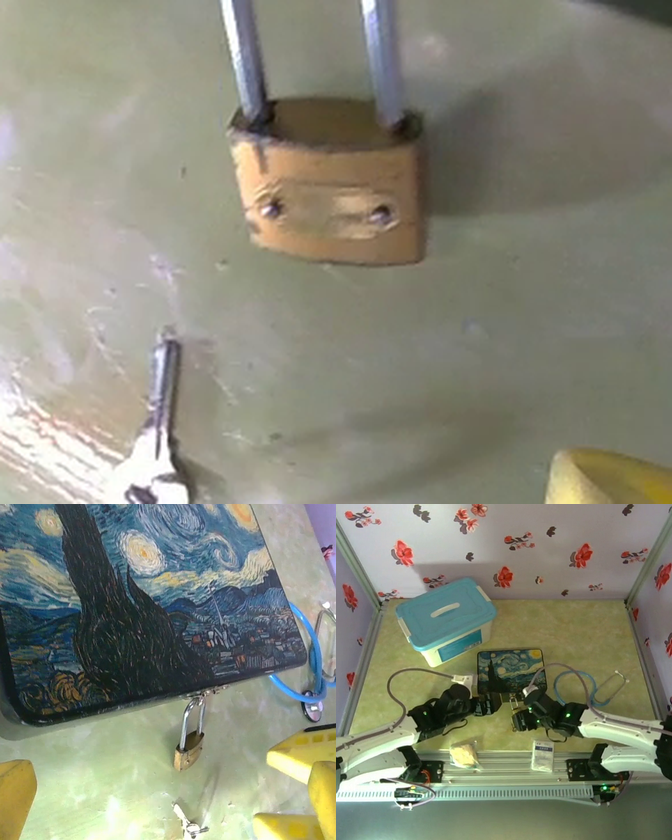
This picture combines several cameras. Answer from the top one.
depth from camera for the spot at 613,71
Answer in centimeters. Estimated at 15.1 centimeters.
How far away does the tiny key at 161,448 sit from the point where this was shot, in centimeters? It's about 16.4 centimeters away.
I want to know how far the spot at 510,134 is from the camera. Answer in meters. The depth is 0.154 meters.
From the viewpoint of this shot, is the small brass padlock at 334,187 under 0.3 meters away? Yep
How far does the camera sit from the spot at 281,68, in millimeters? Somewhere near 162 millimeters.
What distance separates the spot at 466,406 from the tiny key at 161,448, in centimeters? ~5.5 centimeters
